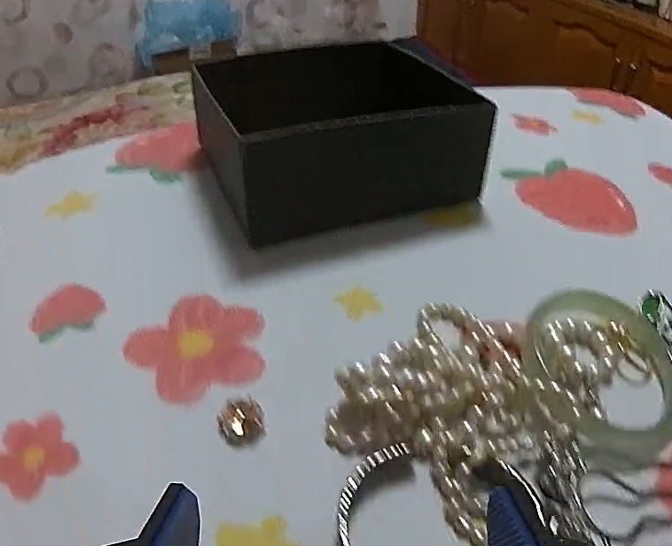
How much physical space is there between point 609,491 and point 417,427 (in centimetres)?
7.0

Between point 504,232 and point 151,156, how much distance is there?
219 mm

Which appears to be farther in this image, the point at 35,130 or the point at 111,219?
the point at 35,130

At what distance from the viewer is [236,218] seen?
26.7 cm

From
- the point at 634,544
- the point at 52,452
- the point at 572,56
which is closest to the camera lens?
the point at 634,544

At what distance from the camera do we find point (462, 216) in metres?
0.277

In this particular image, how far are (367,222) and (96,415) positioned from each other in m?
0.154

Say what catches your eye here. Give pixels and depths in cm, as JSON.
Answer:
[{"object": "bed", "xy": [10, 123], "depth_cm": 113.4}, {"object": "small gold earring", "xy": [242, 422], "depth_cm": 17.5}]

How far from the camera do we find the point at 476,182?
0.911 ft

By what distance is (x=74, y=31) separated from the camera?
1.724 meters

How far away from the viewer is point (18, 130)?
1113 mm

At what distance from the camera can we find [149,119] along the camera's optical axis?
110.9cm

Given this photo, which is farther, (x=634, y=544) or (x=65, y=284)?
(x=65, y=284)

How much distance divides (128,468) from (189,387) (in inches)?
1.49

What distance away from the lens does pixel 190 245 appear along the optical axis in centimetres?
25.5

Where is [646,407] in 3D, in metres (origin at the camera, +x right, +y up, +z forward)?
(0.120, -0.048, 0.182)

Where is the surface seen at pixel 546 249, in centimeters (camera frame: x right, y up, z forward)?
(10.4, 1.4, 25.7)

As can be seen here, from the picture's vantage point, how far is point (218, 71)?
30.8 cm
